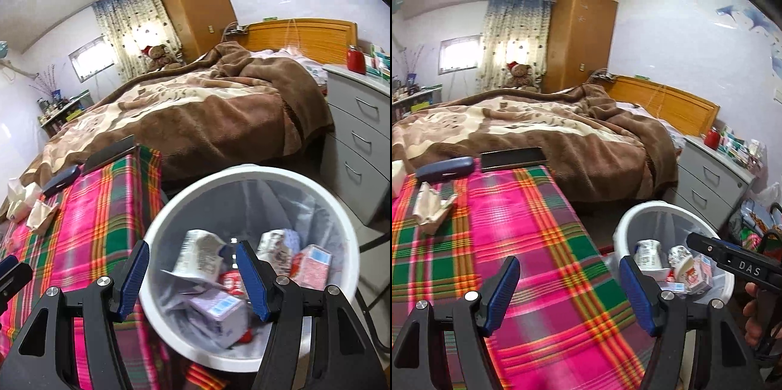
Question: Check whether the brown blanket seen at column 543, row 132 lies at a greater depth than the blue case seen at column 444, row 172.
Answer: yep

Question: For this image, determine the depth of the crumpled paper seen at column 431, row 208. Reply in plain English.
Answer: It's 207 mm away.

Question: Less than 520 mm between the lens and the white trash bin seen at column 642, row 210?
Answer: yep

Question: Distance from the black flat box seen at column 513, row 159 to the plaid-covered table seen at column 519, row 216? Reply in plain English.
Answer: Somewhere around 179 mm.

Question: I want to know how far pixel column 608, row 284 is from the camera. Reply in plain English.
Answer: That's 207 mm.

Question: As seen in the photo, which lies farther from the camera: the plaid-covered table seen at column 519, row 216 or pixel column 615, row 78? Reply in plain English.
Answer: Pixel column 615, row 78 is further.

